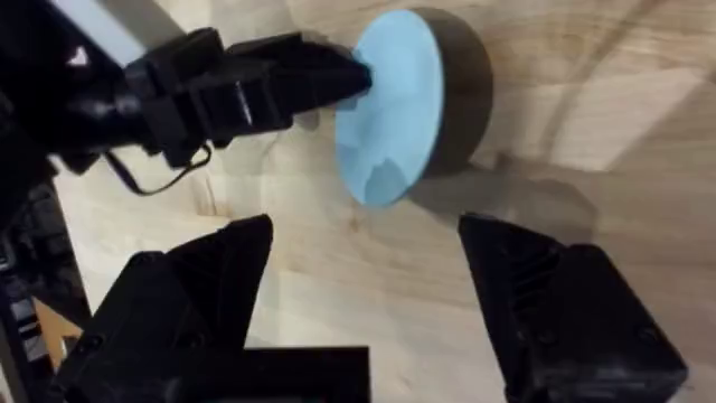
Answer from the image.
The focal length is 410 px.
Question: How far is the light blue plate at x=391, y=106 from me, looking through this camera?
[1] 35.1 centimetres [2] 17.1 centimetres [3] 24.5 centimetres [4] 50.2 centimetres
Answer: 3

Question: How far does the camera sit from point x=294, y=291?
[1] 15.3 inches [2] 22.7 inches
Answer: 1

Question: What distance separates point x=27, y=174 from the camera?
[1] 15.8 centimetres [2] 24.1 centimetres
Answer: 2

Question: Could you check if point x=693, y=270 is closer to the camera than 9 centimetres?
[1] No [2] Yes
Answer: 1

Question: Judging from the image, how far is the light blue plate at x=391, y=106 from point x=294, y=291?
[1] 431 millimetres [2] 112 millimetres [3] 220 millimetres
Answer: 3

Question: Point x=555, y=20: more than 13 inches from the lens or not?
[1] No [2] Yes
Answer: 1

